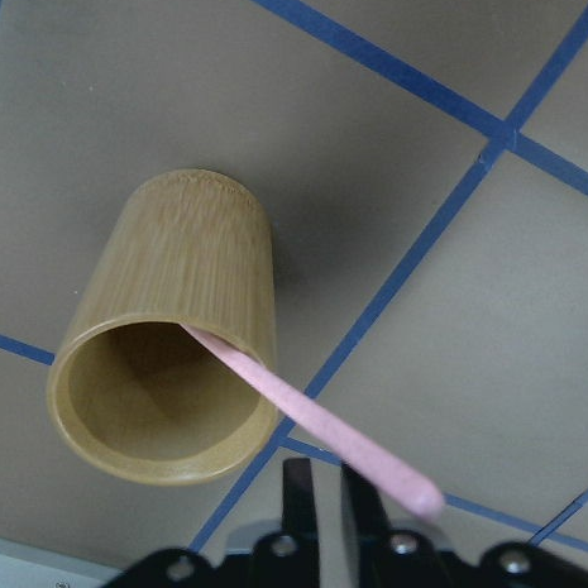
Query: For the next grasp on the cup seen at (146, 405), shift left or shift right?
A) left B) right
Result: A
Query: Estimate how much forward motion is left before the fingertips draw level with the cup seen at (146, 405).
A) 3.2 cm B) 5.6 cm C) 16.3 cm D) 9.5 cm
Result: D
